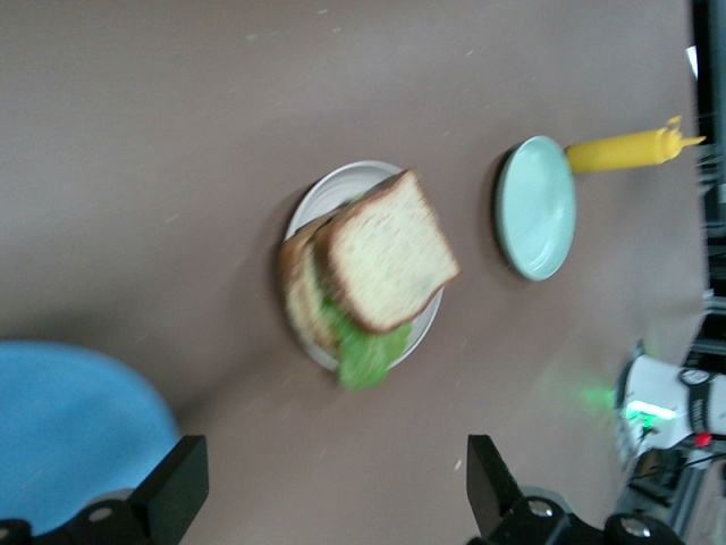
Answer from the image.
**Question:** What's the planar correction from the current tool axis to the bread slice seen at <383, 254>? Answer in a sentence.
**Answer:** Move the gripper 2.4cm right and 6.3cm up.

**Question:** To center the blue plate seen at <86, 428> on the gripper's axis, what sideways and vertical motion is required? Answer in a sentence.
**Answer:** Go 17.0cm left and 4.5cm down.

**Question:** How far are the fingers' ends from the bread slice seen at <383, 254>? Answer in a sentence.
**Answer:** It measures 21.8cm.

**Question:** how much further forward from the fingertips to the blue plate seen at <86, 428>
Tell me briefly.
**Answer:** 11.1cm forward.

